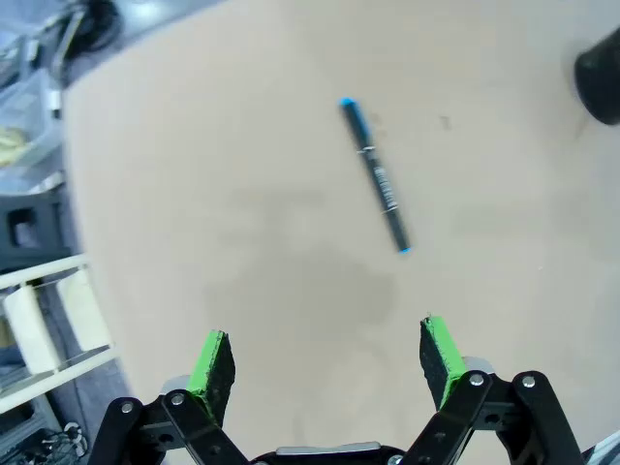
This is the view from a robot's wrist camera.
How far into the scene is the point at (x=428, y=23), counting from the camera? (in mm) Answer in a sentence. The point at (x=428, y=23) has a depth from the camera of 260 millimeters.
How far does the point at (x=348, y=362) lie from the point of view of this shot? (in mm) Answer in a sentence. The point at (x=348, y=362) appears at a camera distance of 288 millimeters.
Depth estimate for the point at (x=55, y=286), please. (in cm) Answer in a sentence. From where the picture was taken, the point at (x=55, y=286) is about 137.3 centimeters away.
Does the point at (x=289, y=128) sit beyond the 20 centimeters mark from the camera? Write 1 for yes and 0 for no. 1
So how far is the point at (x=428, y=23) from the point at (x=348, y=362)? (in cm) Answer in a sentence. The real-world distance between the point at (x=428, y=23) and the point at (x=348, y=362) is approximately 30.7 centimeters.
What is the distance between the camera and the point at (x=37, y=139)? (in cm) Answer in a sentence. The z-distance from the camera to the point at (x=37, y=139) is 120.8 centimeters.
